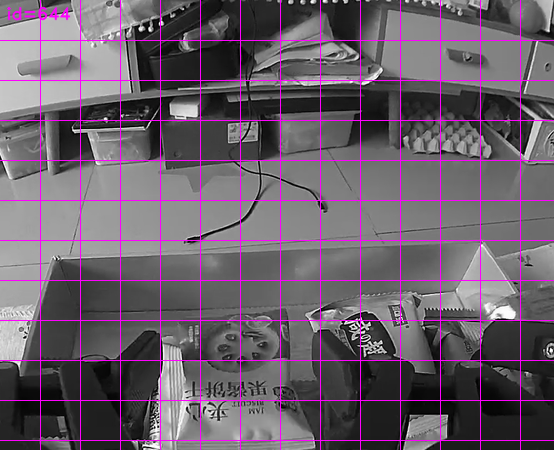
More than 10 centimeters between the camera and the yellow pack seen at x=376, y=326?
yes
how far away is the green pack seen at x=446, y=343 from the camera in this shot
19 centimeters
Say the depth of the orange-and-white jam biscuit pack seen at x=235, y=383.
15 centimeters
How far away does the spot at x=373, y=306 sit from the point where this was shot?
21 centimeters
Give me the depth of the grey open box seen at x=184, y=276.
21 centimeters
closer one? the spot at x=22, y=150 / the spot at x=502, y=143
the spot at x=22, y=150
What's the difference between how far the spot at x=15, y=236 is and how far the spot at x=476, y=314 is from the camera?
53 centimeters
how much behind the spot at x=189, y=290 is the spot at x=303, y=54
64 centimeters
